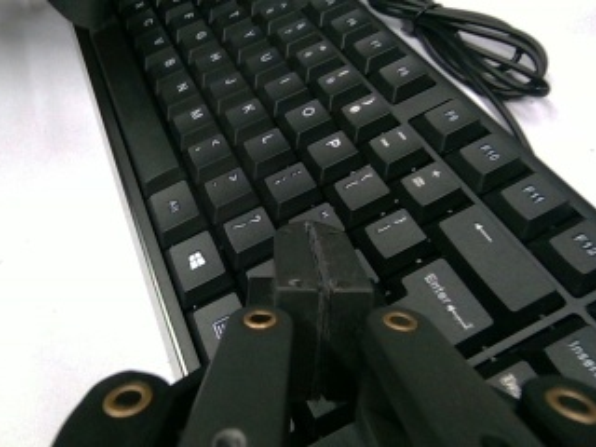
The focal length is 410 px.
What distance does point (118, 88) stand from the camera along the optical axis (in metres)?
0.177

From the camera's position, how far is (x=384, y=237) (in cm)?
12.3

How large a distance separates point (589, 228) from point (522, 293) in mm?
29

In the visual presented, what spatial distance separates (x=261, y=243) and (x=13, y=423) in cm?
9.9

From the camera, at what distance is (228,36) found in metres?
0.186

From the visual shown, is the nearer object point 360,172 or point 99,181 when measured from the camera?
point 360,172

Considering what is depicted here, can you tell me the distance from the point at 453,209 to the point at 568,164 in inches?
2.33

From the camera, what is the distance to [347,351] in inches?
2.88

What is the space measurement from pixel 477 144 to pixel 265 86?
0.081 metres

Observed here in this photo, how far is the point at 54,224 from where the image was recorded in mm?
162

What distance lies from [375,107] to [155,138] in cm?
8.5

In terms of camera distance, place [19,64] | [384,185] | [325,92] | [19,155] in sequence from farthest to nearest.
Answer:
[19,64], [19,155], [325,92], [384,185]

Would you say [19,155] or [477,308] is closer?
[477,308]

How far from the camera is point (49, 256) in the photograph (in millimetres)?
154

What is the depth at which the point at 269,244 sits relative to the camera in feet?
0.418

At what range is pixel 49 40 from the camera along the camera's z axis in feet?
0.755

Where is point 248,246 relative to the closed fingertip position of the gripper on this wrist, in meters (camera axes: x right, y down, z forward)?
(-0.015, 0.001, 0.014)

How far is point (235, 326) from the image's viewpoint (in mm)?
65

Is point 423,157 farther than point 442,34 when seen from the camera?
No

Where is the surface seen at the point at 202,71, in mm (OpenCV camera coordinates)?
(-42, -66, 173)

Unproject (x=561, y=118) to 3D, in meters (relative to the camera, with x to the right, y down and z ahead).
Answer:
(0.104, -0.042, 0.168)

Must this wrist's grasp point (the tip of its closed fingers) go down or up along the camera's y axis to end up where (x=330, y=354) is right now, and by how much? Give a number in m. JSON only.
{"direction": "down", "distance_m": 0.017}

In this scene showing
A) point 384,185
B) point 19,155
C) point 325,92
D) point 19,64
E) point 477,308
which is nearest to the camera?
point 477,308

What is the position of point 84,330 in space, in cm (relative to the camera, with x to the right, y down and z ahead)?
(-7.5, 3.8, 13.7)

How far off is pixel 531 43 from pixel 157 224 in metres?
0.166

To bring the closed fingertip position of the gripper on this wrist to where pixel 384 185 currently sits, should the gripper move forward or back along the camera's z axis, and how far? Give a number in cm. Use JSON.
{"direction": "forward", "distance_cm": 2.0}

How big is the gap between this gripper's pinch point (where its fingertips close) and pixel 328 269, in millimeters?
39
